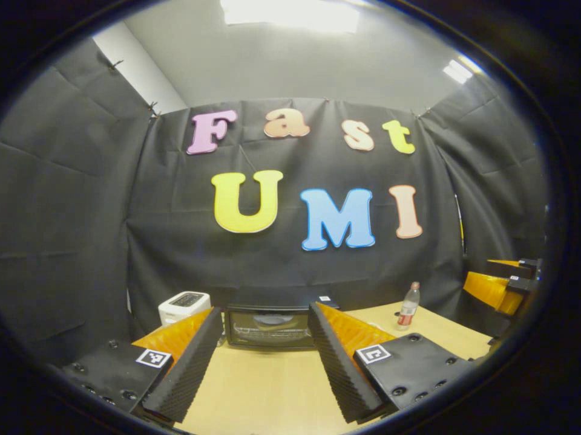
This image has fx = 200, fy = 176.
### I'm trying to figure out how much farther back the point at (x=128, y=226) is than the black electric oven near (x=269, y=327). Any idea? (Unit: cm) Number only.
29.8

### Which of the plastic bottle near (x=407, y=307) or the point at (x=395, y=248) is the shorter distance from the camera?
plastic bottle near (x=407, y=307)

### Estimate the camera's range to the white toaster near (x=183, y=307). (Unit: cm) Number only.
49.1

